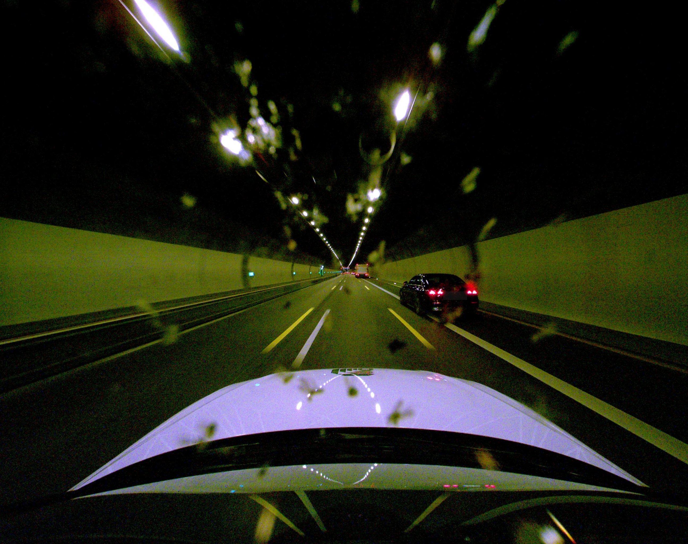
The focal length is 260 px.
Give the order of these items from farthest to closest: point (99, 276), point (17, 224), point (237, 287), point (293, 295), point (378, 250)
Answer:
point (378, 250)
point (237, 287)
point (293, 295)
point (99, 276)
point (17, 224)

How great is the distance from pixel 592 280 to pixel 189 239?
60.4 feet

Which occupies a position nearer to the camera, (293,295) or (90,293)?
(90,293)

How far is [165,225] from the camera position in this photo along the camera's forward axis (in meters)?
13.0

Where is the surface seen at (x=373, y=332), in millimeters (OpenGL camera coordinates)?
(624, -1539, -6520)

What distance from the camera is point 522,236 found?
9.94 meters

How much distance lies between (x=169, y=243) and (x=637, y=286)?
18327 mm

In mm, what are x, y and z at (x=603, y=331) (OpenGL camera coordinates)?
(6113, -1435, -6171)

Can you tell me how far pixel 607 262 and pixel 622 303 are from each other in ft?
3.71

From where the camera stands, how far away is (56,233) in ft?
28.2

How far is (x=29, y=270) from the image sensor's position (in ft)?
26.3

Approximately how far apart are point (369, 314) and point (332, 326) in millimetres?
2305

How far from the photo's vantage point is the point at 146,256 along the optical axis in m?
12.6

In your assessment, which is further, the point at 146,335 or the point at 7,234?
the point at 7,234

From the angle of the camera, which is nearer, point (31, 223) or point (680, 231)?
point (680, 231)

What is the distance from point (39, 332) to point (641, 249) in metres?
15.3

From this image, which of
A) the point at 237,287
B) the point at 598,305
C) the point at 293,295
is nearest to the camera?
the point at 598,305

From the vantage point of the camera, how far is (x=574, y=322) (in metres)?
7.13

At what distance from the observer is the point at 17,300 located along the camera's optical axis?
25.1ft

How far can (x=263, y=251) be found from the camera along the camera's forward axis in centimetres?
2793

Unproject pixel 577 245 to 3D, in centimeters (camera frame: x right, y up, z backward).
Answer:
(684, 73, -772)

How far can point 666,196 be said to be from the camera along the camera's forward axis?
5.35 meters

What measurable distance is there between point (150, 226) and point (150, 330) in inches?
343
